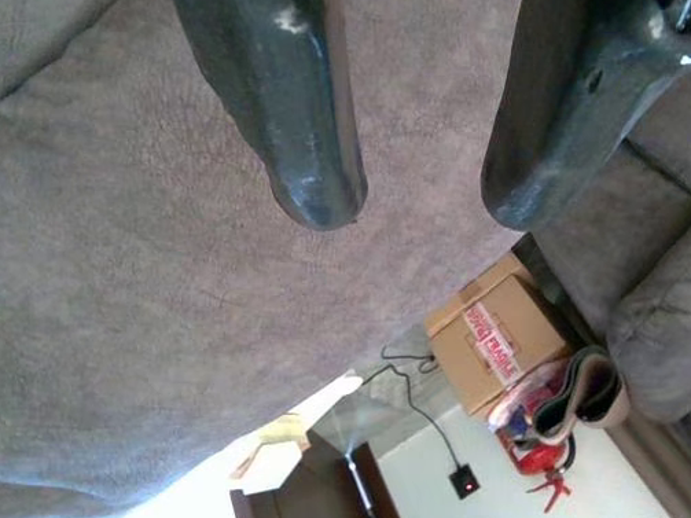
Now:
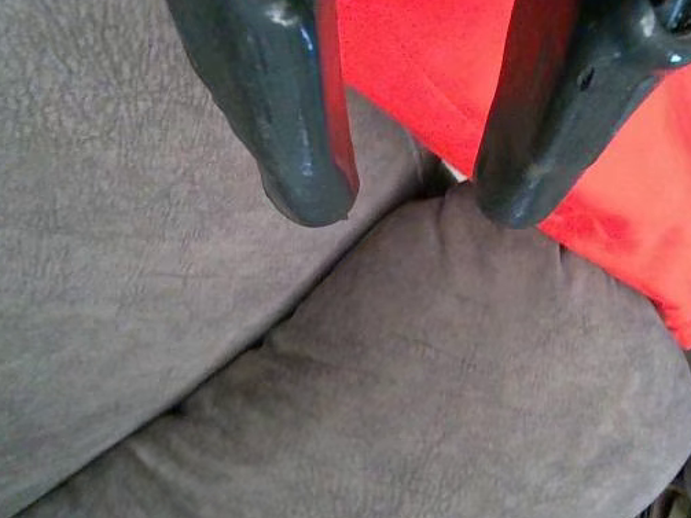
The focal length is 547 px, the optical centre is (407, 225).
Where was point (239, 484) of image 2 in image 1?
[96, 99]
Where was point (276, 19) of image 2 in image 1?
on the gripper
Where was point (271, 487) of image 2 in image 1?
[127, 98]
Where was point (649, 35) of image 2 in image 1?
on the gripper
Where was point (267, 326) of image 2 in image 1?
out of view
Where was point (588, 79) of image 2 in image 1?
on the gripper
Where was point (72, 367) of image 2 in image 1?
out of view
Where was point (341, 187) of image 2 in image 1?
on the gripper
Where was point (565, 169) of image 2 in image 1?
on the gripper
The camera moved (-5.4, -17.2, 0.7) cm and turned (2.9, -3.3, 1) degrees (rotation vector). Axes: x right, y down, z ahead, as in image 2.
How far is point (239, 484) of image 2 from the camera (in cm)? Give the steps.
In image 1: (96, 99)
Lens distortion: small
With the camera's turn undone = (96, 99) rotated by (-2.9, 3.3, -1) degrees = (137, 136)
Parallax in y = 136 - 484 = -348 px
Pixels from centre = 136 - 225 = -89 px
Depth = (focal length × move down - pixels from centre × move ahead) / parallax = (547 × (-17.2) - (-89) × 0.7) / (-348) = (-9408.4 - (-62.3)) / (-348) = -9346.1 / (-348) = 26.9 cm
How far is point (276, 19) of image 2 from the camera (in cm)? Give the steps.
In image 1: it moves with the camera, so can't triangulate
Estimated depth ≈ 5.4 cm
